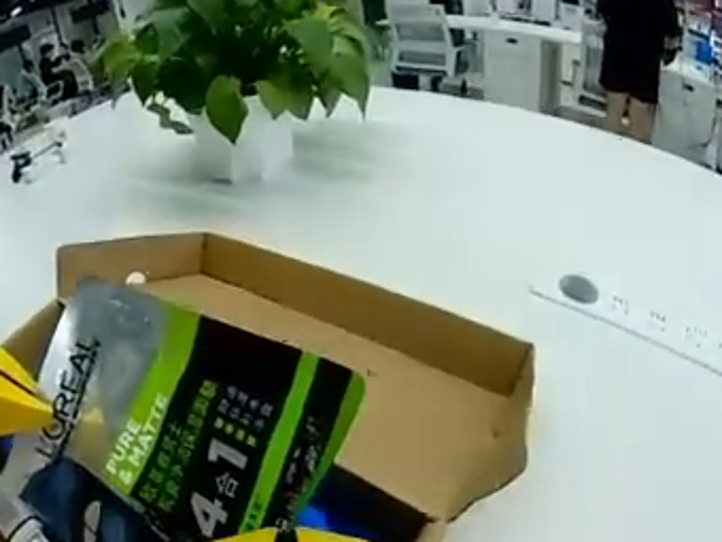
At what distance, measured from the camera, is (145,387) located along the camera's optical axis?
14.9 cm

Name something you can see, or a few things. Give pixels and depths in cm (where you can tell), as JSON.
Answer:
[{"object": "open shoe box", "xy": [453, 417], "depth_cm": 23.7}, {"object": "white desk", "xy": [665, 470]}]

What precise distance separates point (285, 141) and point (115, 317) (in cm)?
50.9

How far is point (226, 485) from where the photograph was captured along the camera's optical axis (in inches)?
5.15

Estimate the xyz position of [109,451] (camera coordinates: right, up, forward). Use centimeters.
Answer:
(-9.6, -6.9, 14.2)

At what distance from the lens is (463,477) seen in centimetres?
17.9

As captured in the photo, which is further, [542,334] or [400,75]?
[400,75]

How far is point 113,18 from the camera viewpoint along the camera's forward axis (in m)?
4.918

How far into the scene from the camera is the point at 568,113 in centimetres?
273.5

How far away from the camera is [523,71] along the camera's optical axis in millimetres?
2630

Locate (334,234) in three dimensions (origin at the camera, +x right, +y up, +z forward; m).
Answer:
(-0.028, 0.039, 0.483)

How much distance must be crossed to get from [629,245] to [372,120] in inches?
20.40

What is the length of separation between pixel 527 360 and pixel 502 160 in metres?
0.447

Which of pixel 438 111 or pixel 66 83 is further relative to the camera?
pixel 66 83

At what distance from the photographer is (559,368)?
12.60 inches

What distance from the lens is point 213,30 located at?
43.5cm

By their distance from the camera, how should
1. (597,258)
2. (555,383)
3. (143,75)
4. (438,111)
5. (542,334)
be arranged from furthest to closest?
(438,111), (143,75), (597,258), (542,334), (555,383)

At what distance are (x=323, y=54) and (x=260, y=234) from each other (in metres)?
0.228
